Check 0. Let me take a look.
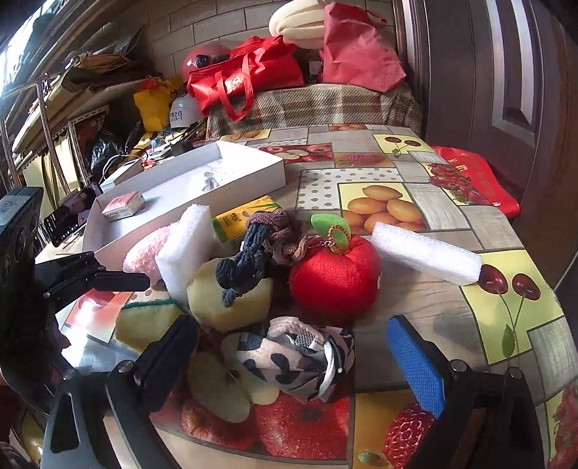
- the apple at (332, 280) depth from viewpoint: 140 mm
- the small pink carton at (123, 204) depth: 320 mm
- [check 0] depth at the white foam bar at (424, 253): 147 mm
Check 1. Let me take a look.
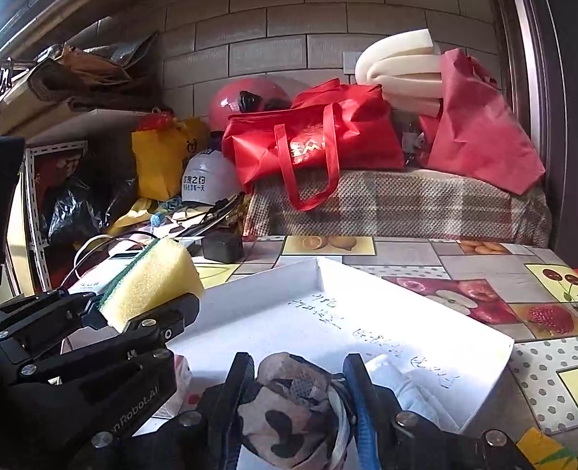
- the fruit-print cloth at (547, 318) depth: 262 mm
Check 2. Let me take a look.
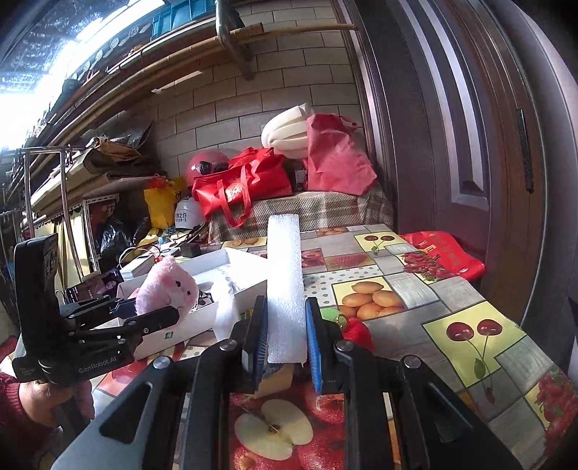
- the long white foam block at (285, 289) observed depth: 123 mm
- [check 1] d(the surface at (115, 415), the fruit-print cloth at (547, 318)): 418 mm
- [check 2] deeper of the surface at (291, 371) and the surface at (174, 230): the surface at (174, 230)
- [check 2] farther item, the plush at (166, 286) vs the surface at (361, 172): the surface at (361, 172)
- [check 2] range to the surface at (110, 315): 167 mm
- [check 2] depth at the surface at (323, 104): 1022 mm
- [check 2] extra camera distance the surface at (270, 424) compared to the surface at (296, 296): 30 mm
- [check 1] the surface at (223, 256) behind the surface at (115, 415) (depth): 415 mm
